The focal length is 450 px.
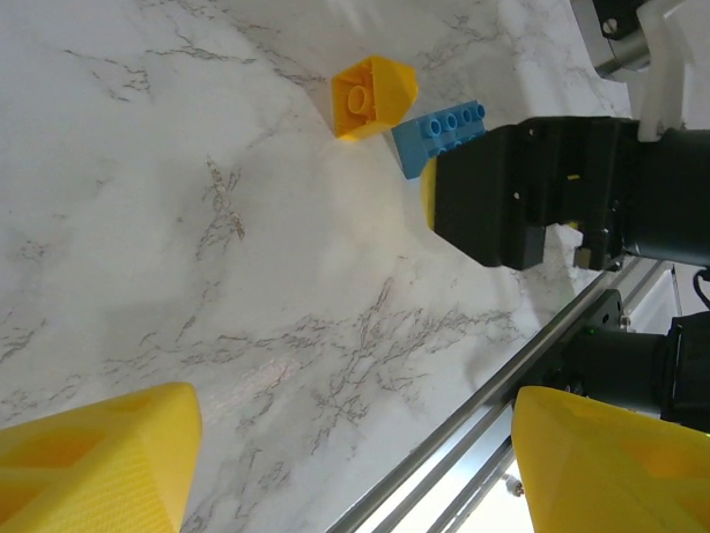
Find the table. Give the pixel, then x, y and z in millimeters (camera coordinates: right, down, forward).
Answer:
(215, 223), at (-58, -18, 187)

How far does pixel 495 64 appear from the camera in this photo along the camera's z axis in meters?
0.332

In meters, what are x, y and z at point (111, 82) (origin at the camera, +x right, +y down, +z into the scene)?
(-0.089, -0.067, 0.163)

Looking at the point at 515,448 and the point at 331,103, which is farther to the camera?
the point at 331,103

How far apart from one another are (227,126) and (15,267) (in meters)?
0.095

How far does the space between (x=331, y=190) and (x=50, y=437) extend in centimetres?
17.4

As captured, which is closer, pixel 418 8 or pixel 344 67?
pixel 344 67

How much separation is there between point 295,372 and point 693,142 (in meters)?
0.182

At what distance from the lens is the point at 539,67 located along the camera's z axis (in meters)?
0.376

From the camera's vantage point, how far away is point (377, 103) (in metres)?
0.212

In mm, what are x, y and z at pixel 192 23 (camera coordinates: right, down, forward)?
(-67, -99, 183)

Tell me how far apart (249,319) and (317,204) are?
6.6cm

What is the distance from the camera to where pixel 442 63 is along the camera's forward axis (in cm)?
29.1

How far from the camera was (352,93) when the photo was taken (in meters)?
0.223

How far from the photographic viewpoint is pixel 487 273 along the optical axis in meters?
0.313

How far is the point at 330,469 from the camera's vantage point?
0.720 ft

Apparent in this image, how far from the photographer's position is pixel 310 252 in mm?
217

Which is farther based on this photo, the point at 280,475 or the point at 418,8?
the point at 418,8
